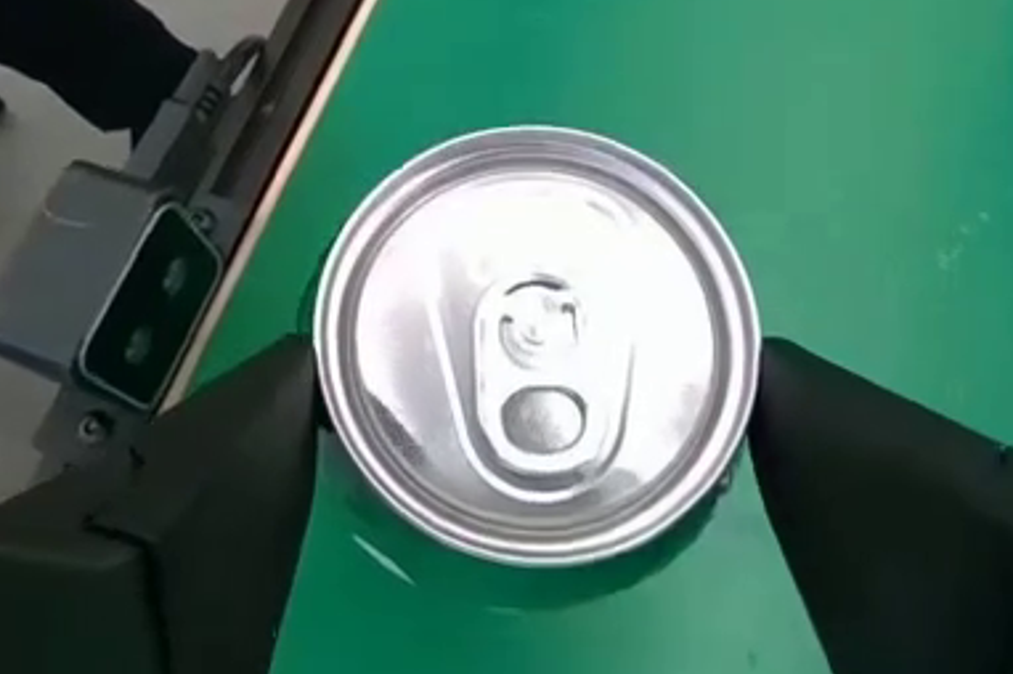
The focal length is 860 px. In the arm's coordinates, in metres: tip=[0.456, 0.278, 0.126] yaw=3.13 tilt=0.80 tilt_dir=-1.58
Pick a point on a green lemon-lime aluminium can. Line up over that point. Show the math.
Green lemon-lime aluminium can: pixel (536, 335)
Going straight down, the gripper lands at: (541, 373)
Gap right in the image ≈ -0.001 m
Gap up in the image ≈ 0.002 m
Image right, in the arm's axes = (cos(yaw), sin(yaw)) = (cos(3.13), sin(3.13)) = (-1.000, 0.012)
Image up, in the arm's axes = (-sin(yaw), cos(yaw)) = (-0.012, -1.000)
Move = gap right · image right + gap up · image up = -0.001 · (-1.000, 0.012) + 0.002 · (-0.012, -1.000) = (0.001, -0.002) m
Goal = tip + move = (0.456, 0.278) + (0.001, -0.002) = (0.457, 0.276) m
Distance to move = √(0.001² + (-0.002)²) = 0.002 m
Lined up before moving (within 0.02 m)? 0.002 < 0.02, so yes
